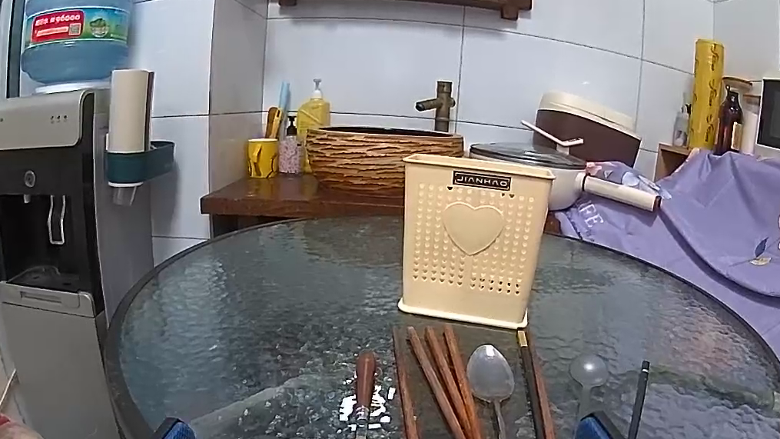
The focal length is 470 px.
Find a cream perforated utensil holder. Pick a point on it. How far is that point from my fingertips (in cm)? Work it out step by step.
Where the fingertips would meet: at (385, 405), depth ≈ 13.1 cm
Cream perforated utensil holder: at (474, 218), depth ≈ 43.2 cm
Ahead = object depth − fingertip depth = 43.2 − 13.1 = 30.1 cm
Right of the fingertips ≈ 8.2 cm
Down from the fingertips ≈ -9.4 cm
Distance = √(ahead² + right² + down²) = √(30.1² + 8.2² + (-9.4)²) = 32.6 cm
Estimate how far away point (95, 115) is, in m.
0.75
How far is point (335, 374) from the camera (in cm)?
37.2
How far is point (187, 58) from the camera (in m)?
0.93
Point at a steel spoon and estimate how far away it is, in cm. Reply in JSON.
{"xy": [492, 381], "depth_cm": 34.7}
